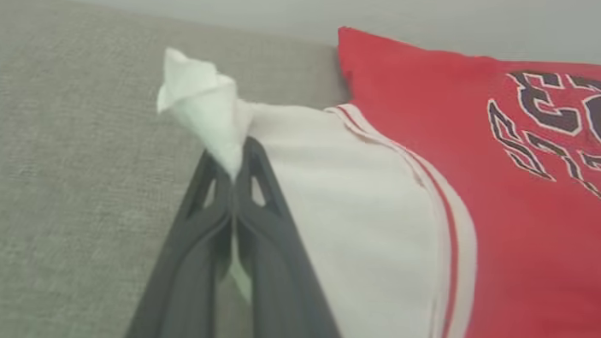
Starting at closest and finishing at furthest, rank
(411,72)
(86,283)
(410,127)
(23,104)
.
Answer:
(86,283), (23,104), (410,127), (411,72)

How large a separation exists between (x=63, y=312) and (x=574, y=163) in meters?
0.294

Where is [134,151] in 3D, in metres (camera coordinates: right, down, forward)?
(-0.083, -0.008, 0.202)

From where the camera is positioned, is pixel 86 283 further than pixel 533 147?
No

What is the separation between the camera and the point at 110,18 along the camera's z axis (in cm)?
30.3

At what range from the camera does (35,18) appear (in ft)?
0.900

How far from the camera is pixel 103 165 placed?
191 mm

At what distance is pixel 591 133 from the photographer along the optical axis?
0.308 metres

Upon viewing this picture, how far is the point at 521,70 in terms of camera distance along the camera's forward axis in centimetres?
35.6

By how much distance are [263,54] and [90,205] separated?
0.180 metres

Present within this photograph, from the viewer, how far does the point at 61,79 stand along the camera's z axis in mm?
229

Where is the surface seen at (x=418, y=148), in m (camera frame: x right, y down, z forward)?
(0.067, -0.012, 0.248)

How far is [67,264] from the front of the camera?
155 mm

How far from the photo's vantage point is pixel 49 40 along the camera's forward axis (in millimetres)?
255

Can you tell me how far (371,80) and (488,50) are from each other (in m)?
0.315

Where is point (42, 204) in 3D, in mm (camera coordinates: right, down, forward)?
(-110, 16, 169)

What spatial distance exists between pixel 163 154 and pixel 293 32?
0.343m

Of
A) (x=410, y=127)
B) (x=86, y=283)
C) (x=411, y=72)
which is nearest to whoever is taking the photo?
(x=86, y=283)

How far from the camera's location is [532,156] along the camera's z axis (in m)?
0.273

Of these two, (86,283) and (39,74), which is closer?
(86,283)

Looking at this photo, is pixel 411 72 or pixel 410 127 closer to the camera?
pixel 410 127

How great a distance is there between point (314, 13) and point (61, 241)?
406 millimetres

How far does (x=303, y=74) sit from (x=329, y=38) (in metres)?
0.234
